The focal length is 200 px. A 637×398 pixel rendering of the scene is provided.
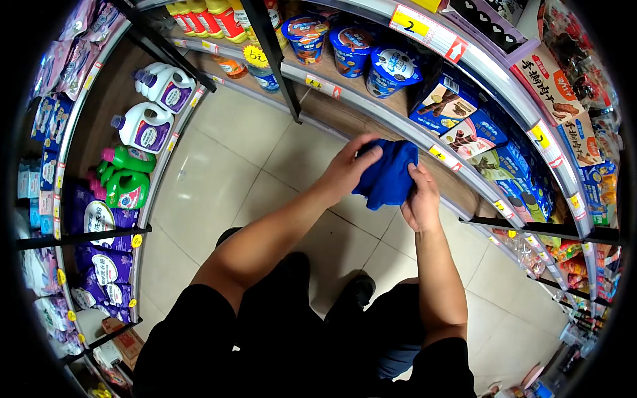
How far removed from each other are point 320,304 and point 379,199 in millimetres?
669

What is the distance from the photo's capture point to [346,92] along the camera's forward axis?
1.391 ft

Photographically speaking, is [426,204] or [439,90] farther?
[426,204]

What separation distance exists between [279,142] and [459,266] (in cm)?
106.6

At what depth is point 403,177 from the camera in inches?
14.69

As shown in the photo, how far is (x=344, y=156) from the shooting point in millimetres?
369

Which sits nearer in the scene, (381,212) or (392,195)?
(392,195)

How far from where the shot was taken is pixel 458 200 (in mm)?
732

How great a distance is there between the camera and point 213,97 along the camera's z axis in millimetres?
888

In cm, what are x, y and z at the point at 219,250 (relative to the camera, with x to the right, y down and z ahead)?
(-17.8, 9.4, 30.8)

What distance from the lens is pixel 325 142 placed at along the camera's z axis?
0.886 m

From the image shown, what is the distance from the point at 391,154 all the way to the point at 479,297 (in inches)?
43.48

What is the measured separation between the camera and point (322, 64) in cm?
41.9

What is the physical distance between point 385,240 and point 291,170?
513 mm

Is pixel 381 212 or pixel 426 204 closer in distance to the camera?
pixel 426 204

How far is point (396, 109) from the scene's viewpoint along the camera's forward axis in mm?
408

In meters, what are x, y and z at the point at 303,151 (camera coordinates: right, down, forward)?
(-0.086, -0.193, 0.876)

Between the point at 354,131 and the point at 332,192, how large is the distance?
0.460 meters

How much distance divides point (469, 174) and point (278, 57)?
0.562 m

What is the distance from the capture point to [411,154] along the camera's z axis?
1.167 feet

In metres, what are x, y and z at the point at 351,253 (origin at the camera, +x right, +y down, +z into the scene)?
(0.121, 0.249, 0.846)
